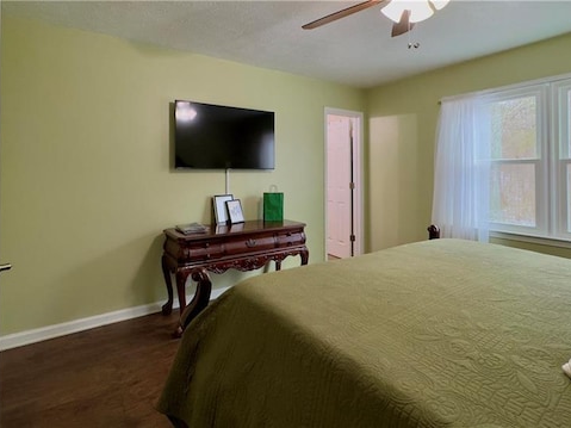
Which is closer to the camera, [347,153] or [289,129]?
[289,129]

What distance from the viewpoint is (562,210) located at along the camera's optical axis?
10.2 feet

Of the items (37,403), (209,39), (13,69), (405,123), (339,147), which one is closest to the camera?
(37,403)

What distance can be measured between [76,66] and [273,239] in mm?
2189

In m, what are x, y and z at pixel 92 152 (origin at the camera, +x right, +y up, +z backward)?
(-1.59, 0.51, -2.62)

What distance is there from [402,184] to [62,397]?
3909 mm

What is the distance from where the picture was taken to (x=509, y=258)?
2119mm

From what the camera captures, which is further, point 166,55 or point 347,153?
point 347,153

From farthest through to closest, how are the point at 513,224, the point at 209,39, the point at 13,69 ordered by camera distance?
the point at 513,224 > the point at 209,39 > the point at 13,69

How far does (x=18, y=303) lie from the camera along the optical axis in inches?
92.2

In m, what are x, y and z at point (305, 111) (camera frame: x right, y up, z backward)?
(0.22, 1.21, -4.00)

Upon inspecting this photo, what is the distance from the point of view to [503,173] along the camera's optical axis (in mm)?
3461

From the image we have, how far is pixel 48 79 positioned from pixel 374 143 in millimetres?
3649

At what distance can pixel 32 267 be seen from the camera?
240cm

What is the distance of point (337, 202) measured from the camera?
16.8 ft

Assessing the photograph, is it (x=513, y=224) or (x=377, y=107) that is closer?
(x=513, y=224)

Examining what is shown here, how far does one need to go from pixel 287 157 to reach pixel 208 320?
8.73ft

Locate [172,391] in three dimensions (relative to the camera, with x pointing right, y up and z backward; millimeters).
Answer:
(-514, -802, -1476)

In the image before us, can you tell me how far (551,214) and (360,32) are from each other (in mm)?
2278

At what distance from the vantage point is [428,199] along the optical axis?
13.2 ft

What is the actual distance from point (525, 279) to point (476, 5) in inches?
73.1

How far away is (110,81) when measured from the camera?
8.78ft

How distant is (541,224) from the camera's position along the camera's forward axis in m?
3.23
